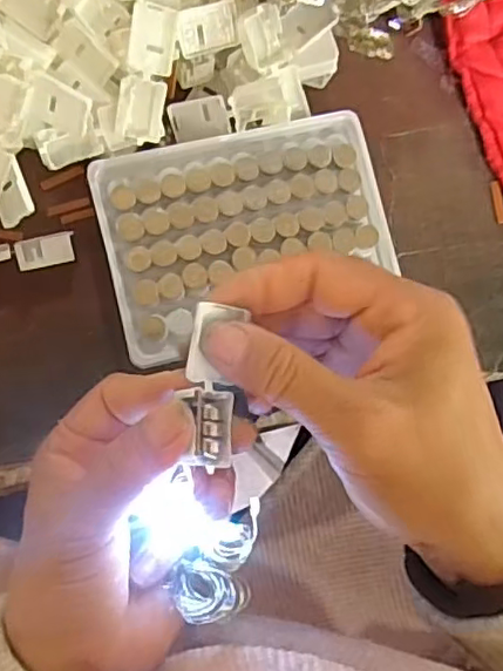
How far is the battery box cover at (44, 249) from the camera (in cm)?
30.6
